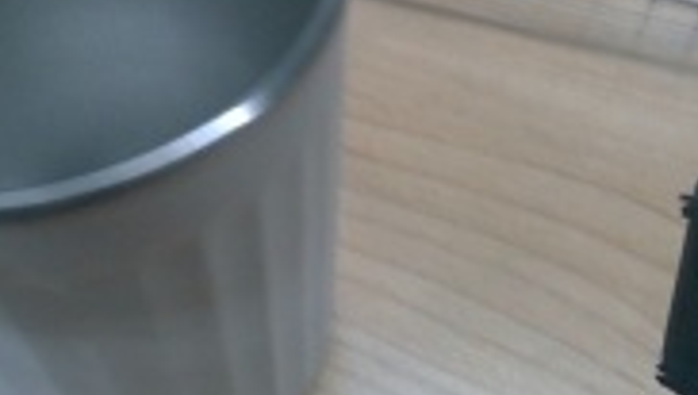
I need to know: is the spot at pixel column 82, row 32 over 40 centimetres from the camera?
no
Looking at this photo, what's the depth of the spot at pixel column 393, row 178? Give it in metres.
The depth is 0.22 metres.
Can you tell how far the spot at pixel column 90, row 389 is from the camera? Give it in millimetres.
128 millimetres, roughly.
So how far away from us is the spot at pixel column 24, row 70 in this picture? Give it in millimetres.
Somewhere near 159 millimetres.
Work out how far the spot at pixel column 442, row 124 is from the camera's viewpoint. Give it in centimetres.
About 23 centimetres.
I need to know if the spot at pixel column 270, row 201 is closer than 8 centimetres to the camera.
no
